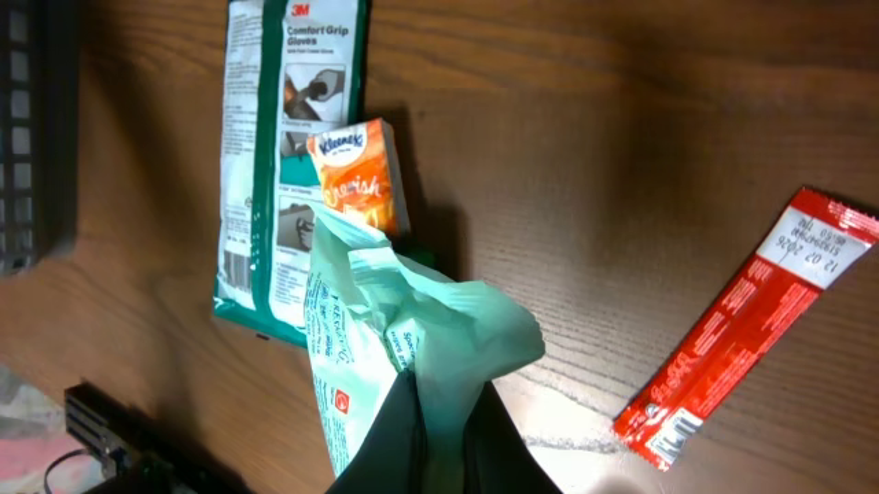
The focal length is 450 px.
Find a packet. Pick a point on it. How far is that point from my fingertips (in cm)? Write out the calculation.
Where the fingertips would meet: at (434, 408), depth ~ 9.5 cm
Packet: at (822, 235), depth ~ 19.5 cm
Forward = object depth - fingertip depth = 19.5 - 9.5 = 10.0 cm
Right of the fingertips ~ 17.1 cm
Down from the fingertips ~ -3.9 cm
Total distance = sqrt(forward**2 + right**2 + down**2) = sqrt(10.0**2 + 17.1**2 + (-3.9)**2) = 20.2 cm
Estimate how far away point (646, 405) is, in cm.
24.2
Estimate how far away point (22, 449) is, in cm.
85.8
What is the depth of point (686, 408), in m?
0.230
